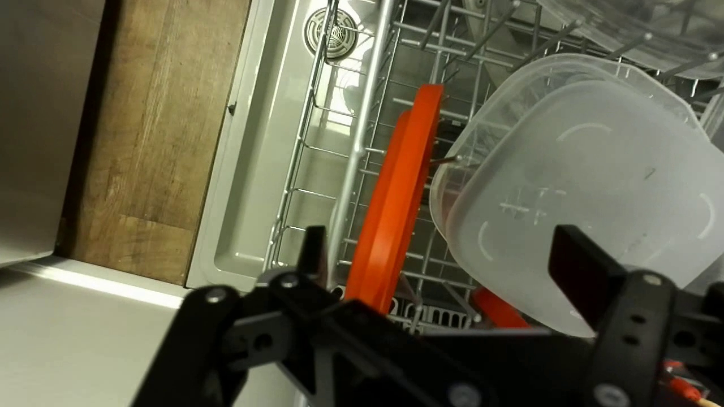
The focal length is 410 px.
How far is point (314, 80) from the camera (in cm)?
49.8
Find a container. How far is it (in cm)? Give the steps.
Location: (584, 150)
Edge pixels: (483, 106), (685, 283)
Span in the image = √((685 − 483)² + (283 − 106)²) = 269 px
True span ≈ 15.9 cm
Distance from the camera = focal length × true span / span in the image = 410 × 15.9 / 269 = 24.2 cm
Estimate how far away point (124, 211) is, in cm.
82.0
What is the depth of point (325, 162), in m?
0.665
